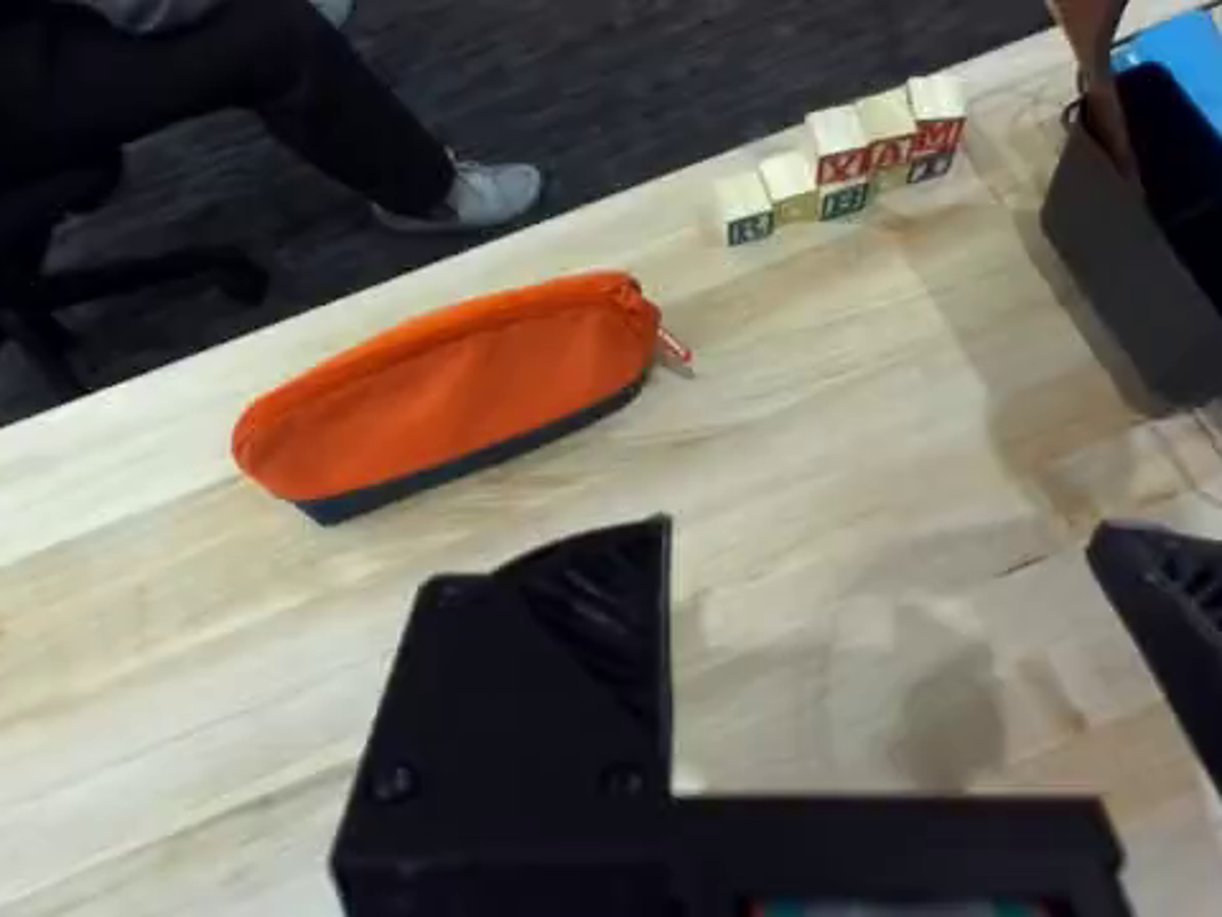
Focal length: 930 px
Could you tell me how long the pouch at (456, 393) is in the real world? A rough figure will do. Answer in a sentence.
Answer: My estimate is 23 centimetres.
Estimate depth: the blocks at (849, 164). A rough figure will do. Tell me briefly.
Answer: Looks like 55 centimetres.
